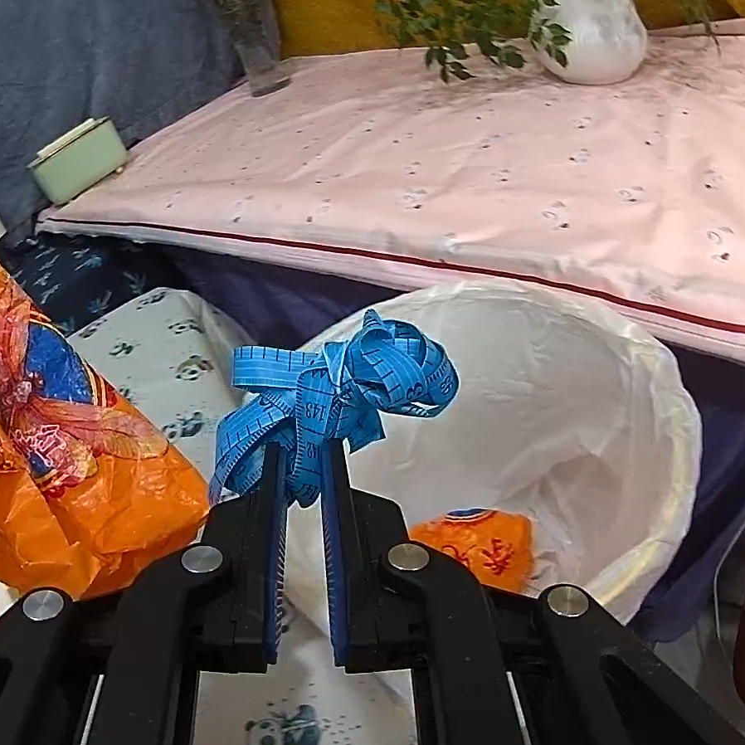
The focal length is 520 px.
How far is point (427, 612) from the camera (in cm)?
6.4
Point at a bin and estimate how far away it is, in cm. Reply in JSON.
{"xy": [593, 406], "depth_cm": 31.1}
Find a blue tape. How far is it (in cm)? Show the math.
Pixel: (328, 406)
Edge pixels: (215, 443), (457, 375)
Size in pixels = √((457 - 215)² + (443 - 375)²) = 251 px
Real size ≈ 6.4 cm
Distance = focal length × real size / size in pixels = 520 × 6.4 / 251 = 13.3 cm
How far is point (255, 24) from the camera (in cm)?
102.2
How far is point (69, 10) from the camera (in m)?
0.90
